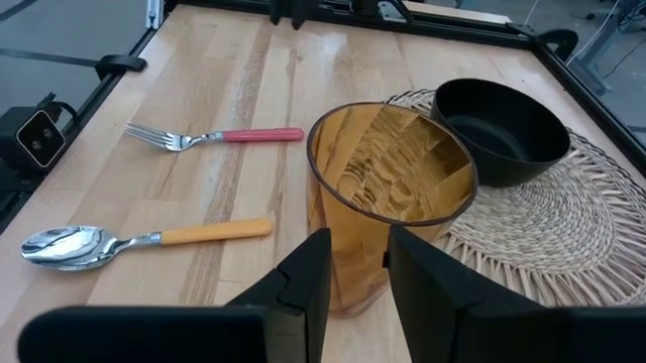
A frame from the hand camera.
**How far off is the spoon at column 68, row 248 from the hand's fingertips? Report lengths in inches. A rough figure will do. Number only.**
10

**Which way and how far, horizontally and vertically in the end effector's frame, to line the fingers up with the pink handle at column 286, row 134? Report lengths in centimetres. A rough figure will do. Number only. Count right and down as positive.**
[-6, 3]

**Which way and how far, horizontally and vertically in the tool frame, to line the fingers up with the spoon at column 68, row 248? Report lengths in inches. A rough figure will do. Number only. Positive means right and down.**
[-8, 3]

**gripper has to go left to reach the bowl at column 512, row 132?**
No.

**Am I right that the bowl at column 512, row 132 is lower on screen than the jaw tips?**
No.

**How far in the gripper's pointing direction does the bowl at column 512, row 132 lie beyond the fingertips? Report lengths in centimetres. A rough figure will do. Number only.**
34

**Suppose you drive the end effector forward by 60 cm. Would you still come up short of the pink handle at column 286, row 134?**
No.

